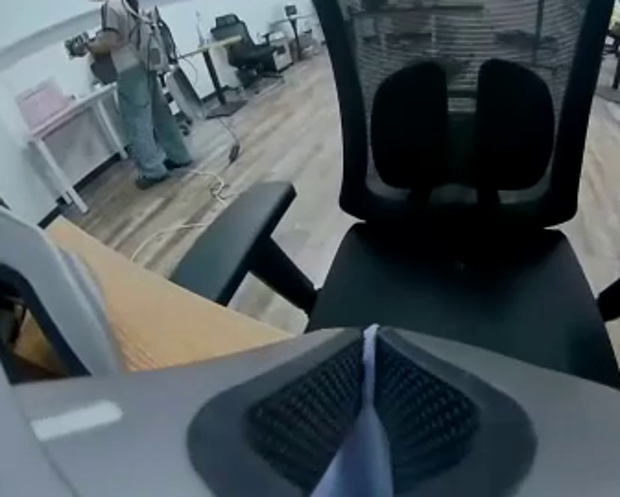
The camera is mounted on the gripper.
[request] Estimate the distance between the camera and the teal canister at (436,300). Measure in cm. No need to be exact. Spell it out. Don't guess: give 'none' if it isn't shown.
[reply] none
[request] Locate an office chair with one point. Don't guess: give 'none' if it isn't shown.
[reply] (456,48)
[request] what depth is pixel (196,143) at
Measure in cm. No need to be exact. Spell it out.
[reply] two hundred sixty-eight centimetres
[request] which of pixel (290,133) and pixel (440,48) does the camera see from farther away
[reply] pixel (290,133)
